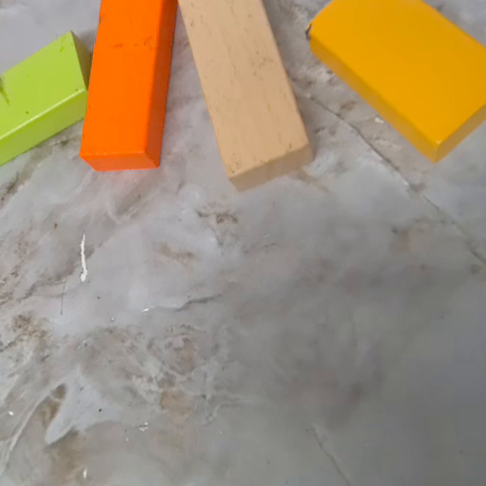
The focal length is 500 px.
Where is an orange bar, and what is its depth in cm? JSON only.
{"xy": [123, 136], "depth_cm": 18.7}
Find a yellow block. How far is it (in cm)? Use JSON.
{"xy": [431, 81], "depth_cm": 15.1}
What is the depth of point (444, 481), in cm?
14.2
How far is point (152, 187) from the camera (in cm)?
19.5
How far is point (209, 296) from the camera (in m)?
0.178
